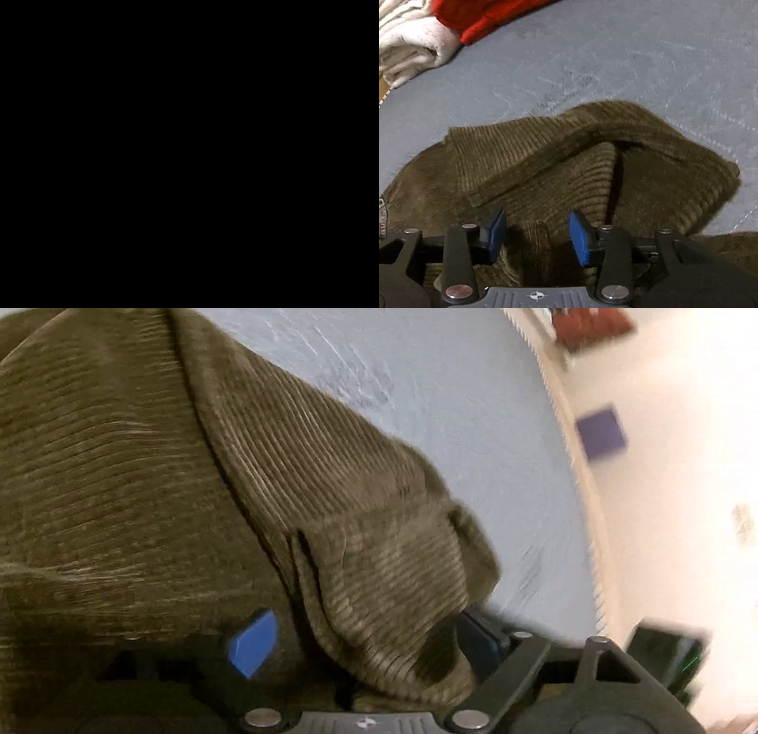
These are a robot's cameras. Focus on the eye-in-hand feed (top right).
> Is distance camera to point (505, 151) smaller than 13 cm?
no
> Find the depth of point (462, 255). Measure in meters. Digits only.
0.072
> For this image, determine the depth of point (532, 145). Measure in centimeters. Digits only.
29.4
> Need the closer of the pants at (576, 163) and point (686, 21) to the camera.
pants at (576, 163)
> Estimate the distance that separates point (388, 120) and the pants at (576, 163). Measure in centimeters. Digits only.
89.8
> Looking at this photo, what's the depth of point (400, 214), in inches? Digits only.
15.2
